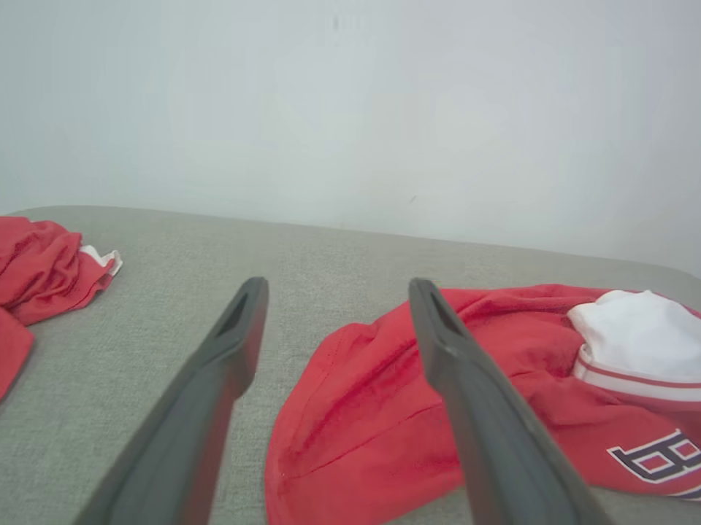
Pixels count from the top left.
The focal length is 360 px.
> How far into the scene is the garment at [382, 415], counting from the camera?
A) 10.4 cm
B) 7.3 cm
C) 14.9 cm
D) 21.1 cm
D)
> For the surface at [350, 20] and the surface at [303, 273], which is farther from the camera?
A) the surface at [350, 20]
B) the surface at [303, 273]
A)
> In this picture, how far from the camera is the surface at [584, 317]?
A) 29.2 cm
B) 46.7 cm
A)
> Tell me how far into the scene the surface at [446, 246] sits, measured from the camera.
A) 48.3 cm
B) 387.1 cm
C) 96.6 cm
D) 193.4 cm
A)
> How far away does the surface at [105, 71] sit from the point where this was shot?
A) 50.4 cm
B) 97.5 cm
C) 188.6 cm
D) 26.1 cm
A)
